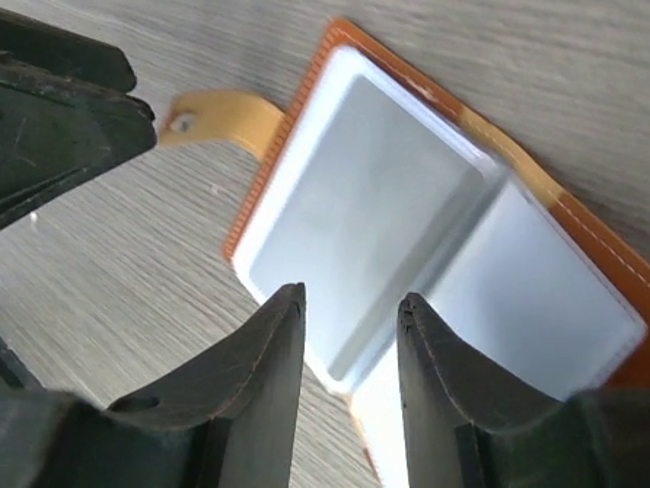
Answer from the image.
Question: Pixel column 61, row 107: less than 6.9 centimetres from camera? Format: JSON
Answer: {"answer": false}

Question: So how far away from us is the pale credit card at column 386, row 468 in this picture? (in centimetres) Format: JSON
Answer: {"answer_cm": 17.9}

Question: Roughly how far is the pale credit card at column 386, row 468 from pixel column 107, row 139 in the actual scene? (in centimetres) Format: JSON
Answer: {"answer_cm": 12.6}

Question: Which of the two, pixel column 413, row 260 or pixel column 270, row 96, is further from the camera? Format: JSON
Answer: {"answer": "pixel column 270, row 96"}

Question: From where this photo was taken, how far away is pixel column 324, row 306? (in centimetres) Format: JSON
Answer: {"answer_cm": 18.8}

Question: What's the depth of pixel column 107, row 139 in this frame? (in centimetres) Format: JSON
Answer: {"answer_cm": 14.6}

Question: Guess how far pixel column 395, row 474 is from the lens. (in centimetres) Format: JSON
Answer: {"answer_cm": 17.5}

Question: What's the spatial distance between pixel column 61, row 107 and pixel column 413, row 260? (in centimetres) Format: JSON
Answer: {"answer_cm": 9.9}

